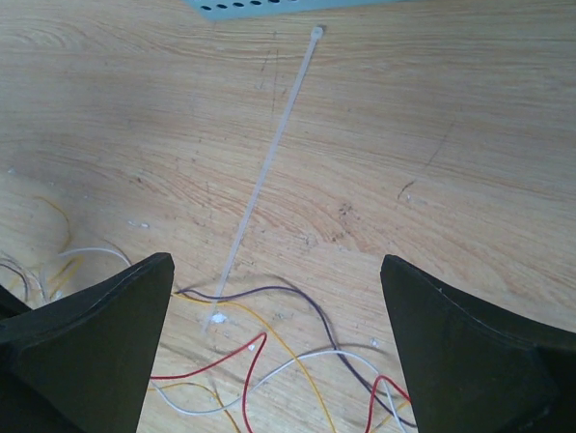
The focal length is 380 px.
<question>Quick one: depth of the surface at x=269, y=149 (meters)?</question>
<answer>Depth: 0.291 metres.</answer>
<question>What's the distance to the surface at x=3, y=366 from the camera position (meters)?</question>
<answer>0.062 metres from the camera.</answer>
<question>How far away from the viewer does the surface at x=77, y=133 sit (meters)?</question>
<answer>Maybe 0.372 metres.</answer>
